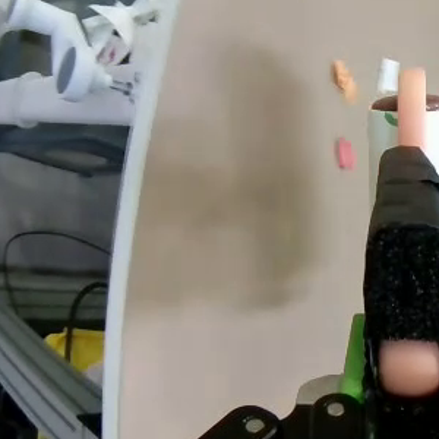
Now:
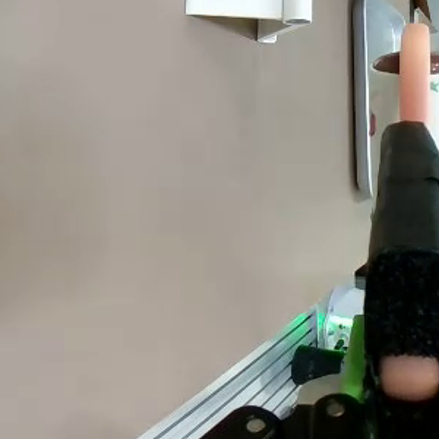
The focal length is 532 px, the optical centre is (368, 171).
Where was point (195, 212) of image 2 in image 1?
hidden
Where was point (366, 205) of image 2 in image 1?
out of view
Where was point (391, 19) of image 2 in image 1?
out of view
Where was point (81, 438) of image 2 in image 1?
out of view
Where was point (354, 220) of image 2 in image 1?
out of view
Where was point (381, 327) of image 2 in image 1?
on the gripper
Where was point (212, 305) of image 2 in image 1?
out of view
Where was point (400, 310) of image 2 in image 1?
on the gripper
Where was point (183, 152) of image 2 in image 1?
out of view
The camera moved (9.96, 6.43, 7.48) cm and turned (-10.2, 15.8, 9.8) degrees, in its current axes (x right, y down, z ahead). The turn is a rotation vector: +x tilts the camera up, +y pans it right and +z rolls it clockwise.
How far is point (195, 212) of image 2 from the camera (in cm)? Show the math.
Match in image 1: hidden, so can't triangulate
Depth: about 44.7 cm
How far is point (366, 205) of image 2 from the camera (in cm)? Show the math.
Match in image 1: out of view, so can't triangulate
Depth: about 92.6 cm
